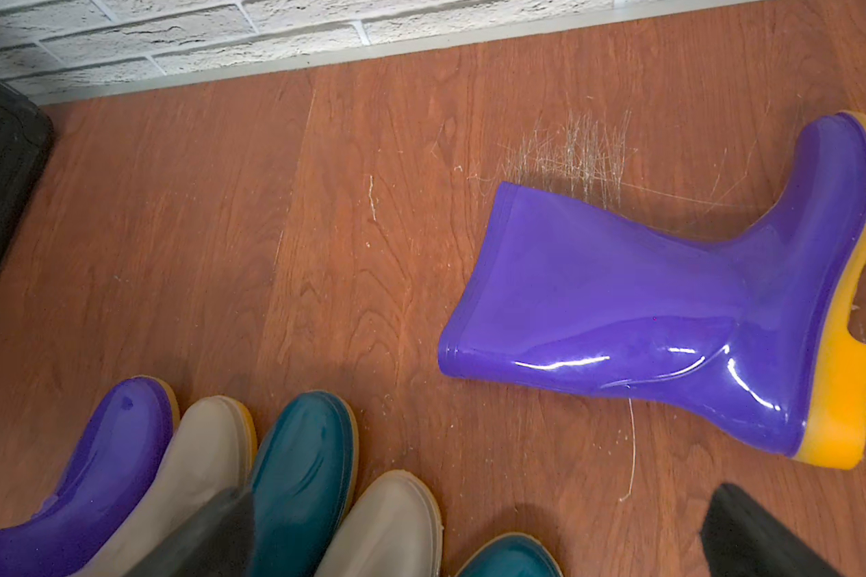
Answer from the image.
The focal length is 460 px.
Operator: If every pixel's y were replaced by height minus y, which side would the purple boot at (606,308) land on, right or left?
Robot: Right
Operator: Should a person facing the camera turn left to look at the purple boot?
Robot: Yes
